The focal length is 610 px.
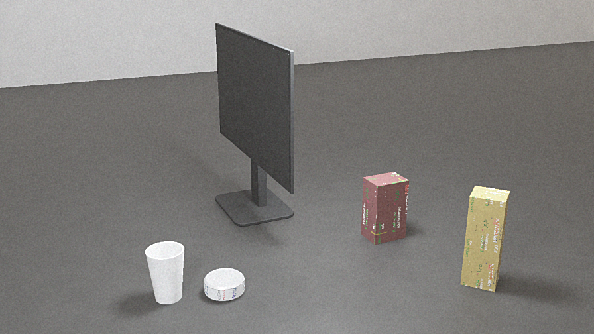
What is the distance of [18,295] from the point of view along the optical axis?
129.1 cm

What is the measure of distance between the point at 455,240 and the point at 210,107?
1.534m

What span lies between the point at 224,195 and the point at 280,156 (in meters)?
0.369

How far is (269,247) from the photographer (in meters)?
1.493

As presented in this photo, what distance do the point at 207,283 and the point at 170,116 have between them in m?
1.474

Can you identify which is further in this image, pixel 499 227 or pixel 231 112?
pixel 231 112

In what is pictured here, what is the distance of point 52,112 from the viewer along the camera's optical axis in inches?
105.25

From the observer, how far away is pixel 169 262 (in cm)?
121.7

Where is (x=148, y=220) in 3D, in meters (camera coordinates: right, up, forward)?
(-0.401, -0.144, 1.639)

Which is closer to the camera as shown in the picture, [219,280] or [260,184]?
[219,280]

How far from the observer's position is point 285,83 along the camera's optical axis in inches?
53.97

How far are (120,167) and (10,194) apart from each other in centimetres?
35.0

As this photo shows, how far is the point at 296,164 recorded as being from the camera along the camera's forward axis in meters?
2.051

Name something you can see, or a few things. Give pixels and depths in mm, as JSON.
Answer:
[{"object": "cup", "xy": [166, 270], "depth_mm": 1223}, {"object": "box", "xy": [384, 207], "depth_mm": 1481}, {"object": "can", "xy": [224, 284], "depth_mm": 1264}, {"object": "monitor", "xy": [256, 121], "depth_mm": 1578}]

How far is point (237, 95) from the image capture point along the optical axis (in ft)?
5.546

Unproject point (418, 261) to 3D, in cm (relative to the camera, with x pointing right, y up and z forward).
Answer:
(28.5, -22.2, 142.8)

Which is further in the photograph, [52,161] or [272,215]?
[52,161]

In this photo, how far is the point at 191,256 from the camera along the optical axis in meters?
1.449
